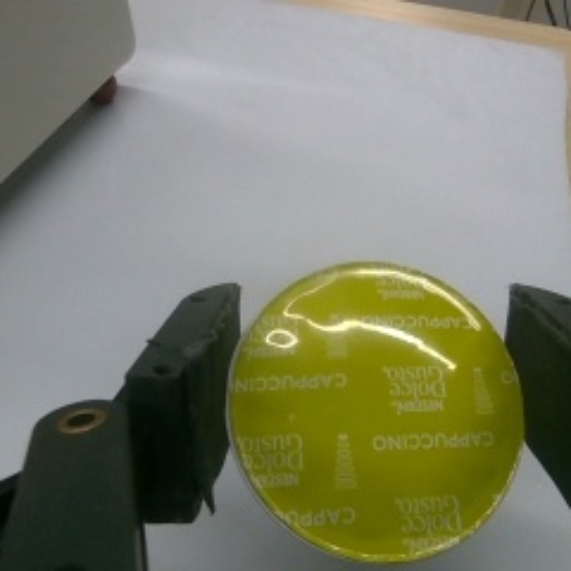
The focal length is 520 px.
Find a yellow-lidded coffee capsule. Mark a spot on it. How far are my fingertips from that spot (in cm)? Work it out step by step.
Where the fingertips would meet: at (365, 325), depth ≈ 11.2 cm
Yellow-lidded coffee capsule: at (374, 412), depth ≈ 7.3 cm
Forward = object depth − fingertip depth = 7.3 − 11.2 = -3.9 cm
Right of the fingertips ≈ -0.2 cm
Down from the fingertips ≈ 1.0 cm
Total distance = √(forward² + right² + down²) = √((-3.9)² + (-0.2)² + 1.0²) = 4.0 cm
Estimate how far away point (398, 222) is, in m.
0.21
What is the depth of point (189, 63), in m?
0.27
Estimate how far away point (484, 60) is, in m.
0.30
